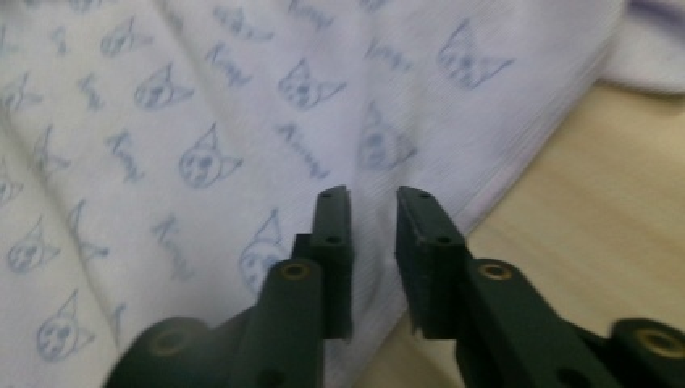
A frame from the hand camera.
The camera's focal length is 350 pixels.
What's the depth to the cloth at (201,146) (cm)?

About 16.3 cm from the camera.

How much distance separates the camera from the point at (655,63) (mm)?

That's 154 mm.

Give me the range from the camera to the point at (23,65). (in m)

Roughly 0.200 m from the viewpoint.

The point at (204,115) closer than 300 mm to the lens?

yes

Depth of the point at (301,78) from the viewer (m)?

It's roughly 0.165 m from the lens.

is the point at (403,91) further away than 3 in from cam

yes

